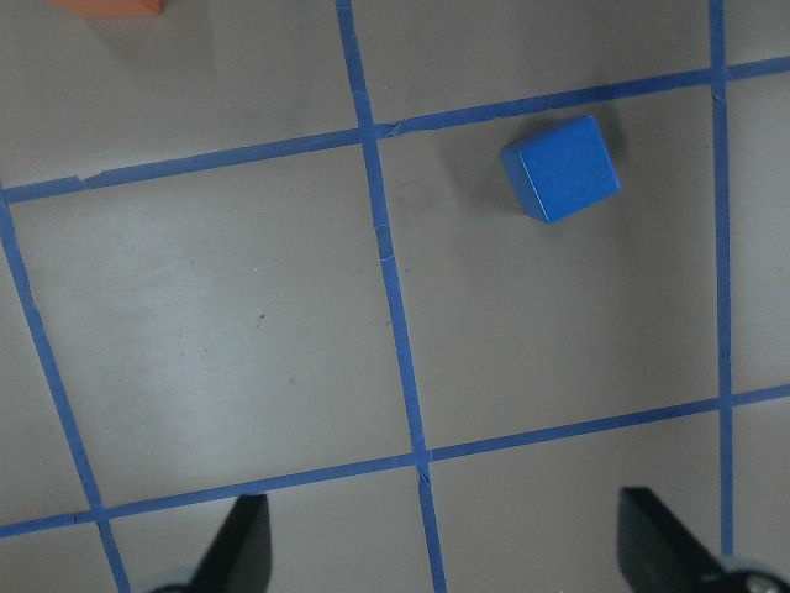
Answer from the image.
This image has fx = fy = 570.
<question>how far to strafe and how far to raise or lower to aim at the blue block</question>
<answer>8.4 cm to the right / 11.0 cm up</answer>
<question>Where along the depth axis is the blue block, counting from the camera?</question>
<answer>approximately 33.9 cm</answer>
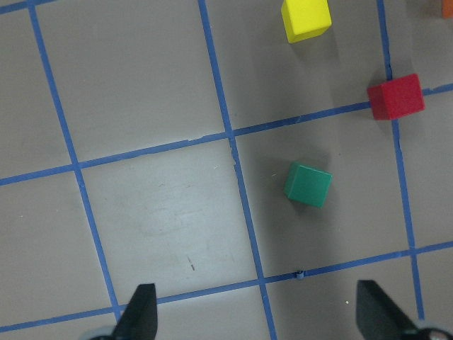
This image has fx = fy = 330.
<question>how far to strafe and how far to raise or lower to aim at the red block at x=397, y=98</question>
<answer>20.6 cm to the right / 12.1 cm up</answer>
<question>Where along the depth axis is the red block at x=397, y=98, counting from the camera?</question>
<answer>approximately 42.9 cm</answer>
